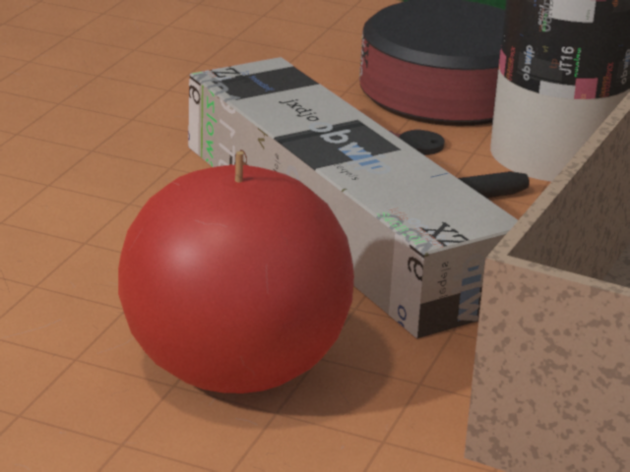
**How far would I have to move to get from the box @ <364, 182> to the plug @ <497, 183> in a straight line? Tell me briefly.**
Around 9.1 centimeters.

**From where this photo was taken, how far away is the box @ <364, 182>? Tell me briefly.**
Approximately 63.0 centimeters.

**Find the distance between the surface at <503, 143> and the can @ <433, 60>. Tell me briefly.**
Close to 5.4 centimeters.

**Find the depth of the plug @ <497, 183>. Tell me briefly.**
Approximately 70.0 centimeters.

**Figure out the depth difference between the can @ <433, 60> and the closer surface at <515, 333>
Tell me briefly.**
by 24.6 centimeters

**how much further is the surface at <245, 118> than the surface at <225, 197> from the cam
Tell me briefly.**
Close to 14.7 centimeters.

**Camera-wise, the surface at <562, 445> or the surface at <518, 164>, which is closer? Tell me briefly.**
The surface at <562, 445> is the nearer one.

